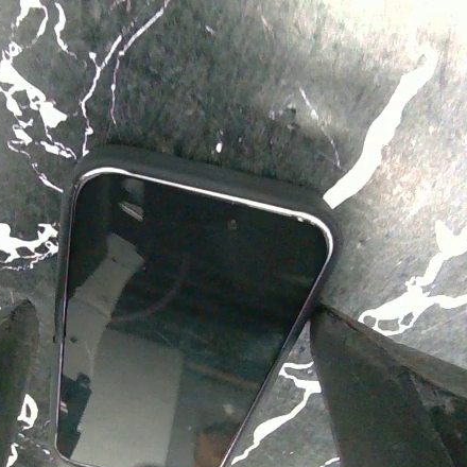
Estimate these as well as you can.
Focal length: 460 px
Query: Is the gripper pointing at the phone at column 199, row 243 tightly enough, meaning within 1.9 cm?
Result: no
